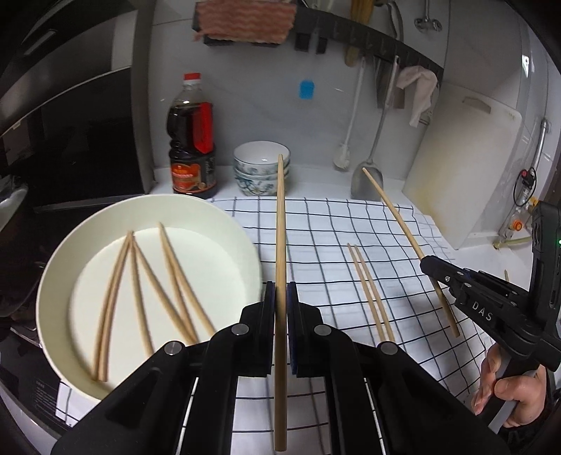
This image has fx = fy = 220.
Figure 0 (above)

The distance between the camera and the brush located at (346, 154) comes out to 19.6 in.
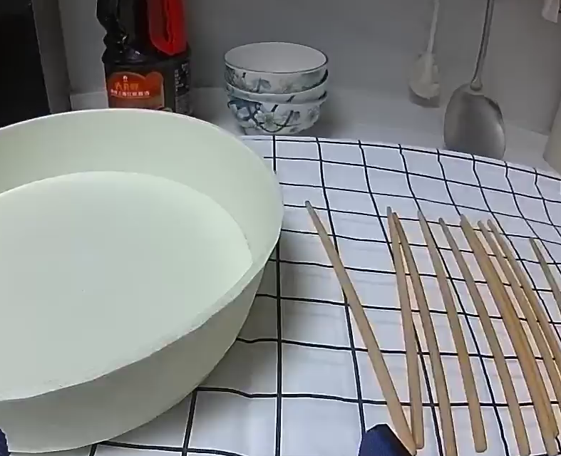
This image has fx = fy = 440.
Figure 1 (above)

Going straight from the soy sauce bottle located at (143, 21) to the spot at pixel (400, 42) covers 12.9 in.
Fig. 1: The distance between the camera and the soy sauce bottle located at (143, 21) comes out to 16.0 in.
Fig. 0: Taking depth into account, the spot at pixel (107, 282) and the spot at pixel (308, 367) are 11.4 in apart.
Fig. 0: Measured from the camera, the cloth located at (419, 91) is 13.4 in away.
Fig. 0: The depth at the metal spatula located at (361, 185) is 18.4 in.
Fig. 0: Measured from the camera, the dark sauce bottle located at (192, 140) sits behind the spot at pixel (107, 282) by 5.1 in.
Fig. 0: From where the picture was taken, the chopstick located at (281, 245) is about 5.8 in away.
